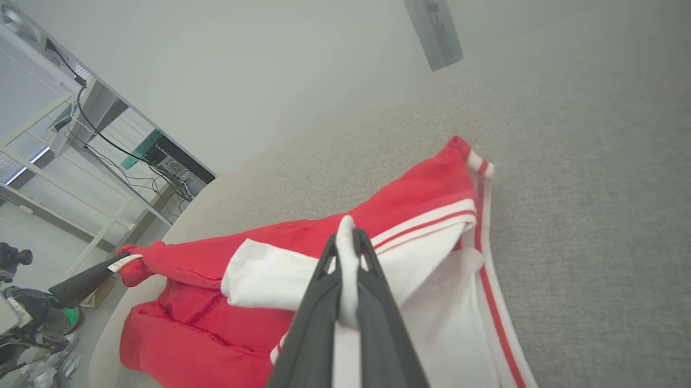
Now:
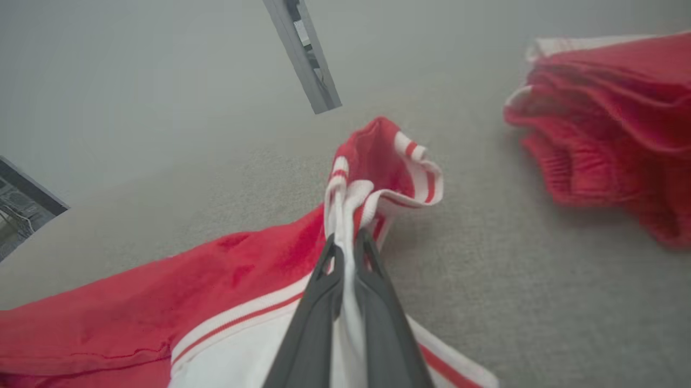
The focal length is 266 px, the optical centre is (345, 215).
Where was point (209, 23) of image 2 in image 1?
out of view
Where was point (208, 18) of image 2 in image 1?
out of view
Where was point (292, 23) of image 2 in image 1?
out of view
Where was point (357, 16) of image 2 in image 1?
out of view
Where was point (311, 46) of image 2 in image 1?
out of view
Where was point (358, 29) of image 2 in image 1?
out of view
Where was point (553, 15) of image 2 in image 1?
out of view
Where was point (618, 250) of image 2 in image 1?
out of view
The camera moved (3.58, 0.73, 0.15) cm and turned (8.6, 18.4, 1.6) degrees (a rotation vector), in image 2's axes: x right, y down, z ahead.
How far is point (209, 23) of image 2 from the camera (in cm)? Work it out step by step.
Same point in image 1: out of view, so can't triangulate
Depth by eye ≈ 54.6 cm
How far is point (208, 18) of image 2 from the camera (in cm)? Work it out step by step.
Same point in image 1: out of view, so can't triangulate
Depth by eye ≈ 53.9 cm
